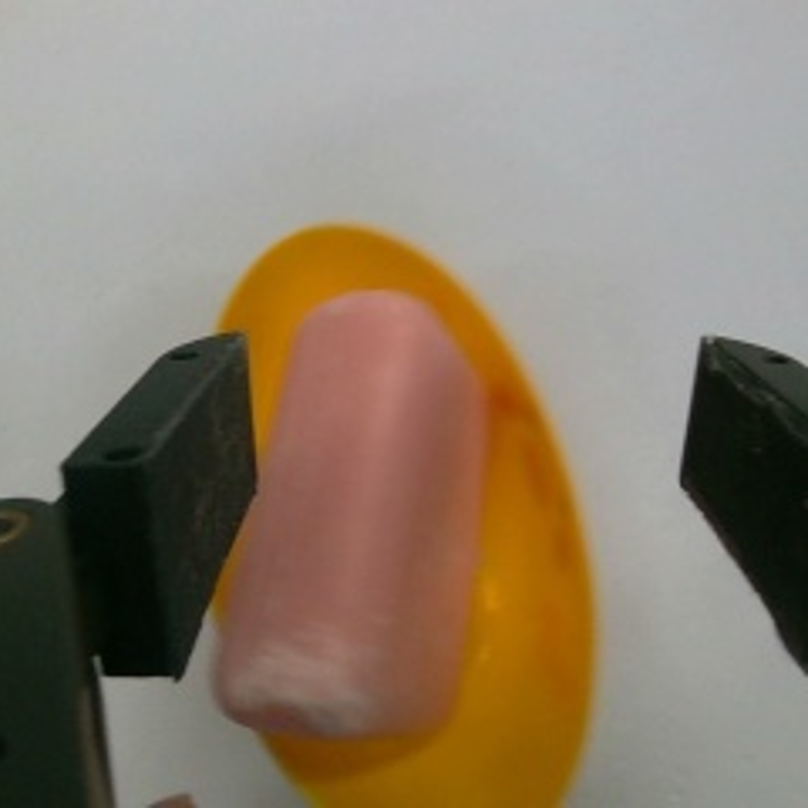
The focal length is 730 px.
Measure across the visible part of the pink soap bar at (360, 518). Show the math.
Physical size ≈ 8.5 cm
Edge pixels: (329, 735), (392, 295)
Apparent size = √((392 − 329)² + (735 − 295)²) = 444 px
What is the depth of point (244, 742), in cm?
17.7
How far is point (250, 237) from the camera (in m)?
0.22
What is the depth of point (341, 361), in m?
0.15
